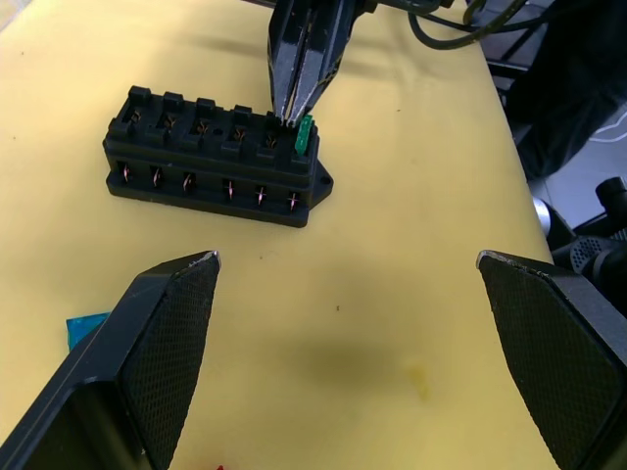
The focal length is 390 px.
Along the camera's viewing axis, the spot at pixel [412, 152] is 0.225 meters out.
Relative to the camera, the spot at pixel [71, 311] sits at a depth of 0.148 meters.
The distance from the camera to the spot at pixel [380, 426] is 0.141 meters.
